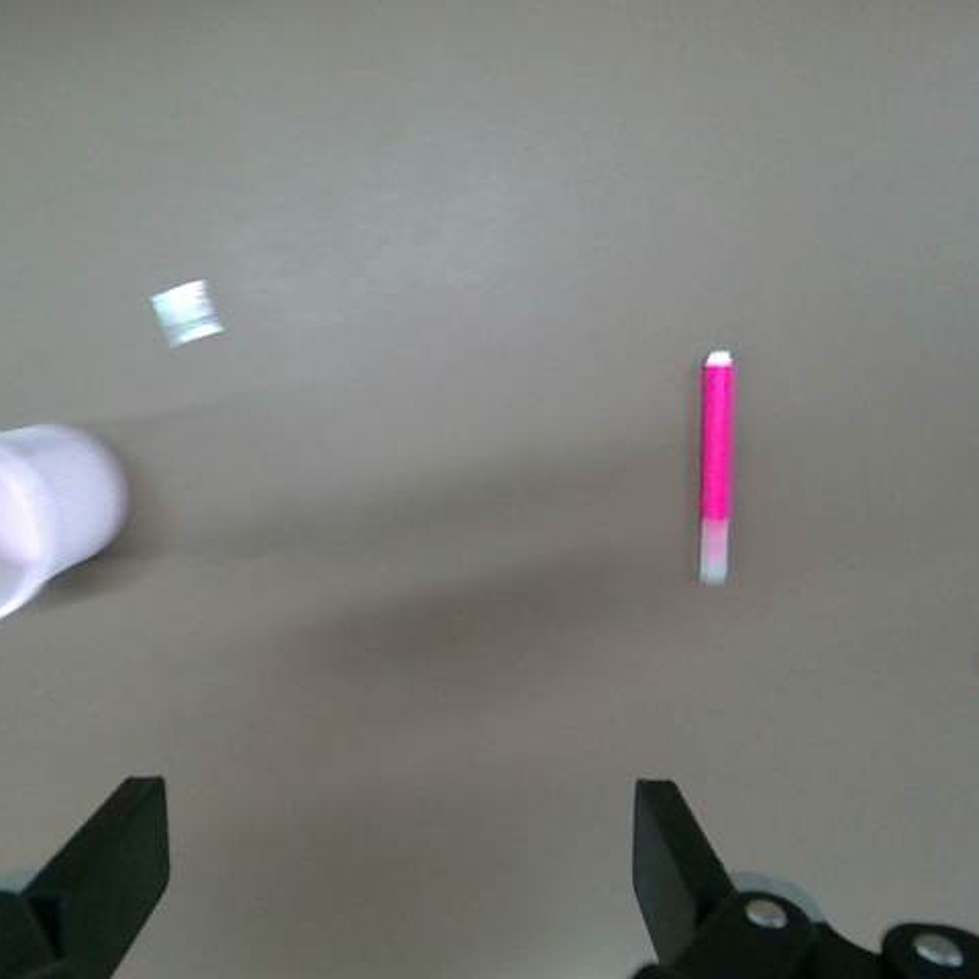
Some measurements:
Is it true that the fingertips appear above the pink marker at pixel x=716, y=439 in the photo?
No.
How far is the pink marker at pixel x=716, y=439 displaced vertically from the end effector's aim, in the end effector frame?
Up 0.070 metres.
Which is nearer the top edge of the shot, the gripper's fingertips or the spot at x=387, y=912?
The gripper's fingertips.
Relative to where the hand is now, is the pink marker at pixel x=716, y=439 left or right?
Right.
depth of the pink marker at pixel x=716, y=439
0.448 metres.
